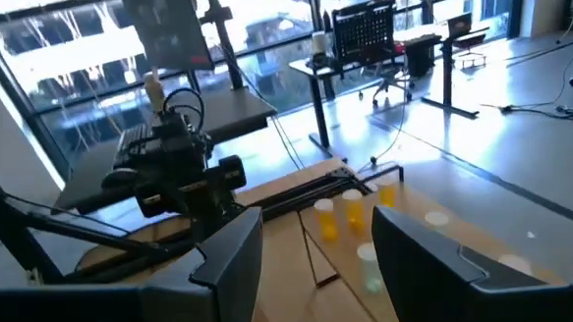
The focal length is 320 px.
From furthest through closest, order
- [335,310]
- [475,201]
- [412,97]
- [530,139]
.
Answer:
1. [412,97]
2. [530,139]
3. [475,201]
4. [335,310]

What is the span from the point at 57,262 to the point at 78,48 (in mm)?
2948

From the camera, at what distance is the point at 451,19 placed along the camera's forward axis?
242.8cm

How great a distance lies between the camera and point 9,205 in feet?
1.948

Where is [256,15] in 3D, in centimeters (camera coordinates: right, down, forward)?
(-31.8, -152.9, 334.9)

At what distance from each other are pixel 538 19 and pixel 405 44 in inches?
117.90

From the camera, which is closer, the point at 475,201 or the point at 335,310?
the point at 335,310

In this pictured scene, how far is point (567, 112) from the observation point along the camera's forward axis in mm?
2445

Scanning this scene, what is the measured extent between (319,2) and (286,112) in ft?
4.122

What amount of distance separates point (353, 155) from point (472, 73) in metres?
2.114

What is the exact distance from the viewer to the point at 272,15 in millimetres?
3392

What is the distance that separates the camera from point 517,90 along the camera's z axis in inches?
116.93

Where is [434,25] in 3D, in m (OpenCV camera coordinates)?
(1.293, -1.187, 2.745)

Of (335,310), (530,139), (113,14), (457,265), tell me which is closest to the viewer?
(457,265)

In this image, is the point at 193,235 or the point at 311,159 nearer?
the point at 193,235

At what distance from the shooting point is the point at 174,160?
581 millimetres

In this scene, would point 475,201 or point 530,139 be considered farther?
point 530,139

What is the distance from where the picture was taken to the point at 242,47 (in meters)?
3.460

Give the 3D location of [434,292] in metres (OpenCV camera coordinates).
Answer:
(0.032, 0.029, 0.068)

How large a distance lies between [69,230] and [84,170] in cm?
64.8

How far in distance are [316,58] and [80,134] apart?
2555mm

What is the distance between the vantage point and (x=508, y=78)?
329.7cm

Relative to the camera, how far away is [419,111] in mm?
3119
